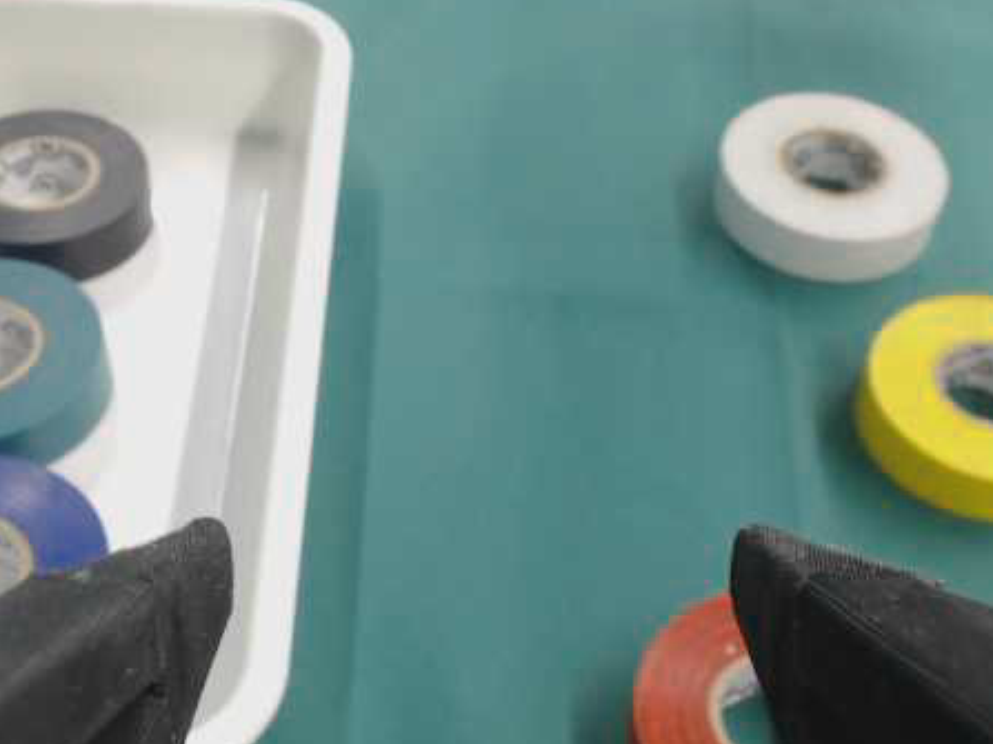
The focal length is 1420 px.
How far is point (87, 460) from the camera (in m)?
0.401
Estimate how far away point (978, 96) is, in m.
0.529
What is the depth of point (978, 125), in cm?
51.8
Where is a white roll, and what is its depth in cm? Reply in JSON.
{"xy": [834, 185], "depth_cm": 49.5}
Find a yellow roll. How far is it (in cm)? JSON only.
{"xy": [987, 407], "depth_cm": 43.3}
